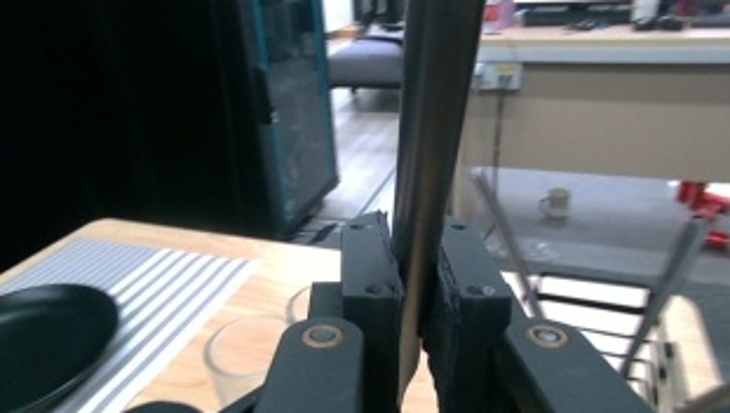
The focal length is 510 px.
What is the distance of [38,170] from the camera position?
1.393 metres

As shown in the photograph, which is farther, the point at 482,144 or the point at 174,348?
the point at 482,144

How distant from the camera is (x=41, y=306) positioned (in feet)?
1.800

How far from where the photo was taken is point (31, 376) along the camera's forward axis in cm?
46.4

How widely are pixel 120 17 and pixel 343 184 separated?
126.2cm

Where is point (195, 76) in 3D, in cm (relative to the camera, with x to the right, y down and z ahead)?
(-49.1, -37.8, 149.0)

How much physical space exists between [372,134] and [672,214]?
1.709 m

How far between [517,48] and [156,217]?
1.296 m

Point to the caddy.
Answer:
(606, 332)

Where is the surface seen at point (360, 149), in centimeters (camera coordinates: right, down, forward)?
(-2.7, -32.8, 294.7)

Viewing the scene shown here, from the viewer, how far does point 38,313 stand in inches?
21.43

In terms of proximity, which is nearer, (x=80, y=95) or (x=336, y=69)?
(x=80, y=95)

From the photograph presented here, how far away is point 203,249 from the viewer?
26.46 inches

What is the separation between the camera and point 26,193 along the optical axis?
1361 mm

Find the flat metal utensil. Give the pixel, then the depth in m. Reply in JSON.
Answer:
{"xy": [435, 97], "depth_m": 0.069}

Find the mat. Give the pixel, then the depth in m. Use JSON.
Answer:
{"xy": [172, 278], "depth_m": 0.617}

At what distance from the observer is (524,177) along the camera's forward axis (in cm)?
243.0

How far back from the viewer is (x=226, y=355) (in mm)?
346

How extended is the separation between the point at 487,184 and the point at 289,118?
5.425ft

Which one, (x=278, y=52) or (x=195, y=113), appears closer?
(x=195, y=113)
